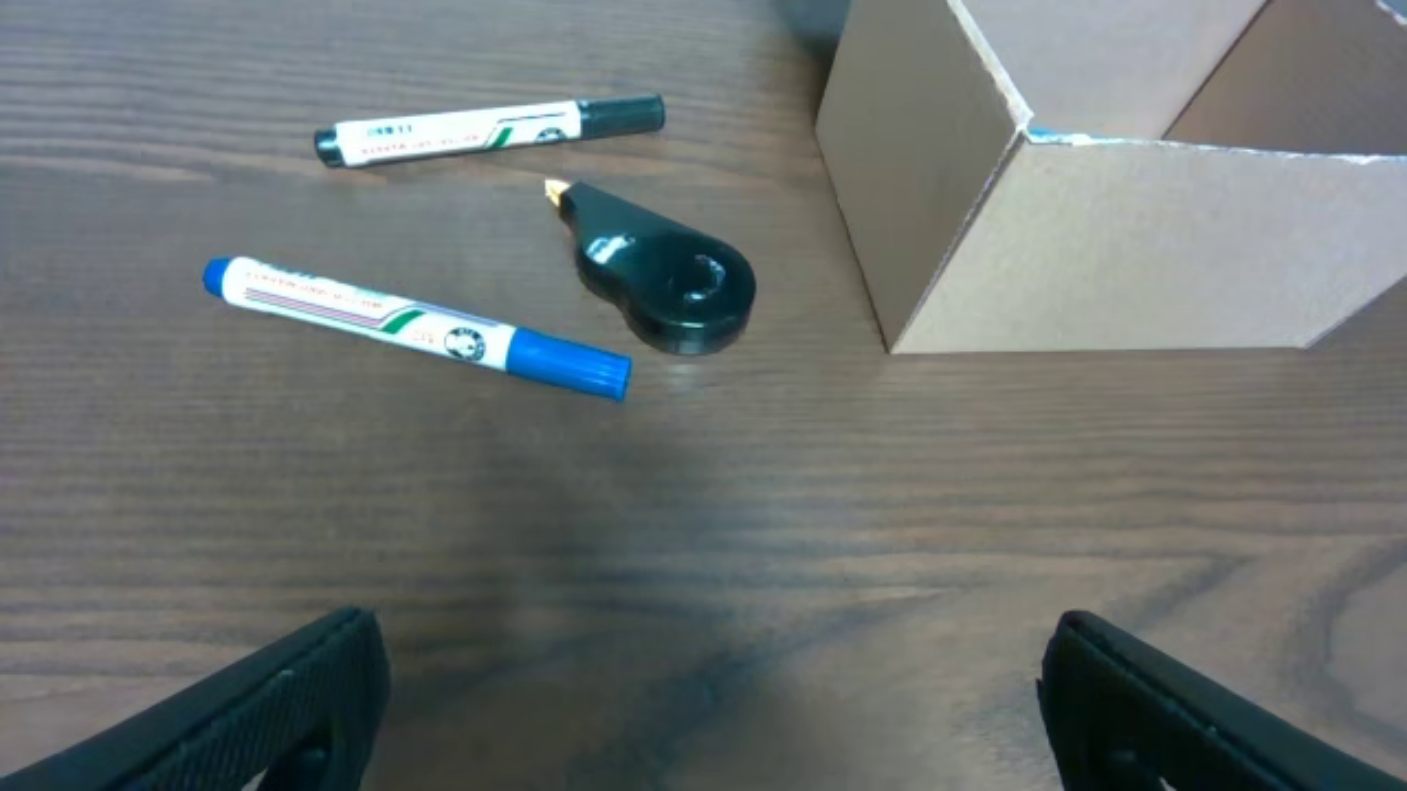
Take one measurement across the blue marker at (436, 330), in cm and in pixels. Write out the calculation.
True span ≈ 13.9 cm
Edge pixels: (205, 272), (627, 378)
Apparent span = √((627 - 205)² + (378 - 272)²) = 435 px
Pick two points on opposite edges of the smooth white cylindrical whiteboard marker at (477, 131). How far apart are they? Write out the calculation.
True span ≈ 14.0 cm
Edge pixels: (315, 147), (665, 114)
Apparent span = √((665 - 315)² + (147 - 114)²) = 352 px
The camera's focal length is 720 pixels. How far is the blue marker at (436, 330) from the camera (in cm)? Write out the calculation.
Distance = focal length · true span / apparent span = 720 · 13.9 / 435 = 23.0 cm
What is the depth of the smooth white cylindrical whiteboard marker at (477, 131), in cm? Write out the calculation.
Distance = focal length · true span / apparent span = 720 · 14.0 / 352 = 28.6 cm
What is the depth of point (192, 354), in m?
0.225
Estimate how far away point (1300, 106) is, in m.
0.293
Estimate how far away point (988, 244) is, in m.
0.218
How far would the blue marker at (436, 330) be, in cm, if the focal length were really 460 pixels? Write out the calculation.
Distance = focal length · true span / apparent span = 460 · 13.9 / 435 = 14.7 cm
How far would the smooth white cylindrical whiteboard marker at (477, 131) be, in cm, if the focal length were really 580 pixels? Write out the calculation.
Distance = focal length · true span / apparent span = 580 · 14.0 / 352 = 23.1 cm
